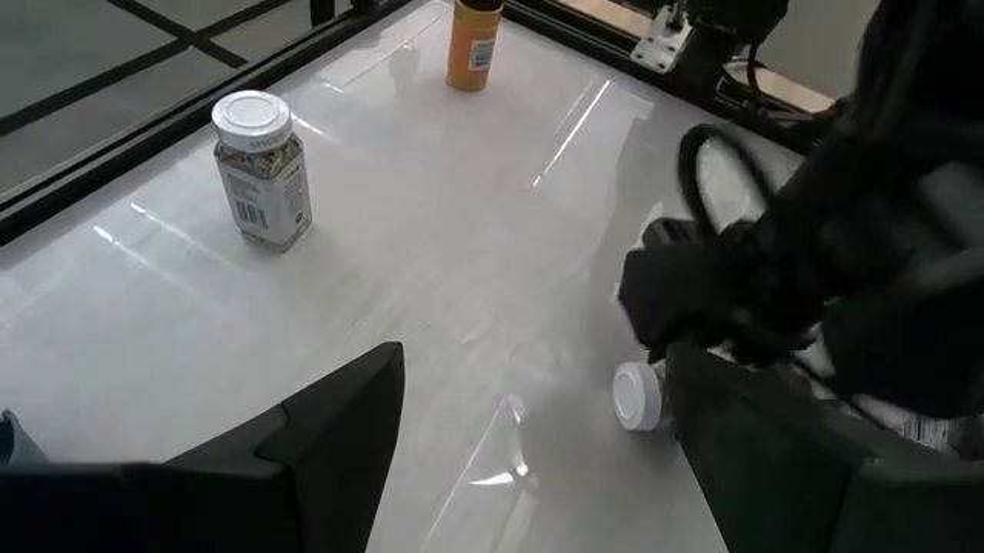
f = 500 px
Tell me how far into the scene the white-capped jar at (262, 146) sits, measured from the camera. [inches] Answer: 11.9 in.
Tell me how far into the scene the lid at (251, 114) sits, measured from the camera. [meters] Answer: 0.304 m.
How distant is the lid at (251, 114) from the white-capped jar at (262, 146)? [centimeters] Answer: 2.2 cm.
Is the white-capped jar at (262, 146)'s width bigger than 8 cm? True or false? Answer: False.
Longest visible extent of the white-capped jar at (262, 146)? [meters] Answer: 0.113 m.
